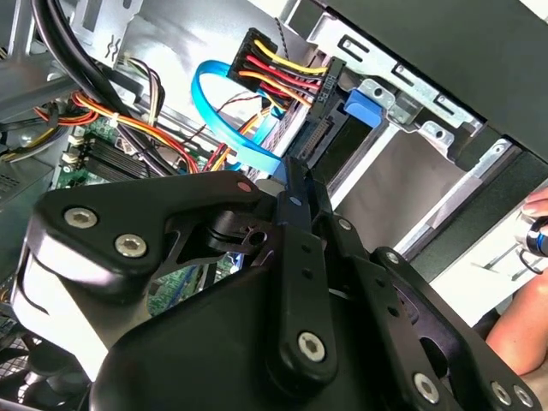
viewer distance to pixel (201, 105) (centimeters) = 15.8
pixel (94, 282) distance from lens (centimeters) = 6.8
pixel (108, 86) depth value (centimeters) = 21.3
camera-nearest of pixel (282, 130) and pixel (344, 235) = pixel (344, 235)
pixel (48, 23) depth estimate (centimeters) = 16.5
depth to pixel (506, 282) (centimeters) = 40.4
